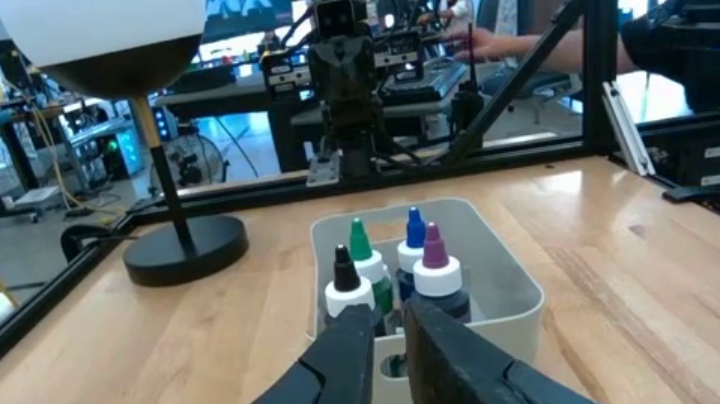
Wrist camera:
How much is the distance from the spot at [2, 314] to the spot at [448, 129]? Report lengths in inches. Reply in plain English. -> The distance from the spot at [2, 314] to the spot at [448, 129] is 42.6 inches.
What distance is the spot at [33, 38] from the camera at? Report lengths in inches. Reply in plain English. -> In this image, the depth of the spot at [33, 38] is roughly 17.7 inches.
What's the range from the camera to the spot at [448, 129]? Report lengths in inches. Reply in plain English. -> The camera sees the spot at [448, 129] at a depth of 38.9 inches.
